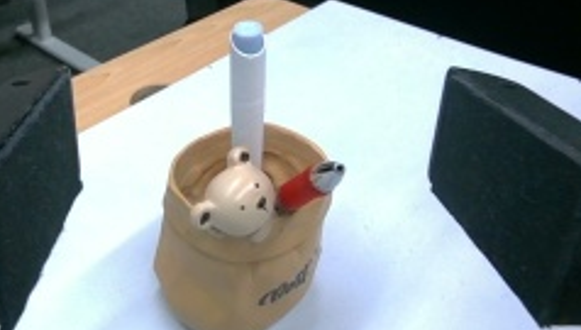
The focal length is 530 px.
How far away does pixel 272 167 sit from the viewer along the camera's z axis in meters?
0.28

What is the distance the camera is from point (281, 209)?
0.722 feet

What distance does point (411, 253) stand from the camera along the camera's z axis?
0.32 m

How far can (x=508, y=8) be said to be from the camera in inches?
34.19

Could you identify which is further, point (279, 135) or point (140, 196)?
point (140, 196)

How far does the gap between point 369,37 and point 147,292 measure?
0.34 m

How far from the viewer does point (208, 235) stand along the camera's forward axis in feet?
0.71

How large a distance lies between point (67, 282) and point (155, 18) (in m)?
1.85

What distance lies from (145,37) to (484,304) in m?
1.75

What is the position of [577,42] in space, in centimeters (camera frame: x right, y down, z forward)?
(41.0, -17.8, 81.4)

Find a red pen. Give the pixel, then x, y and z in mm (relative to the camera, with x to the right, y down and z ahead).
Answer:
(308, 187), at (6, 8, 194)

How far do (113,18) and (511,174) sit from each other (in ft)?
6.78

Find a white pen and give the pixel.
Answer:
(247, 89)

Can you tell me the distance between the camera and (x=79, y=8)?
2.01 meters

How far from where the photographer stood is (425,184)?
36.5cm

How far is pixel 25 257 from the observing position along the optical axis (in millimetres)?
83

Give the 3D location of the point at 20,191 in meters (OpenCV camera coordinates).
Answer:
(-0.043, 0.004, 0.080)

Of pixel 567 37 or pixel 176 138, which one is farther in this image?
pixel 567 37

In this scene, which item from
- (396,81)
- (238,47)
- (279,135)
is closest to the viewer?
(238,47)
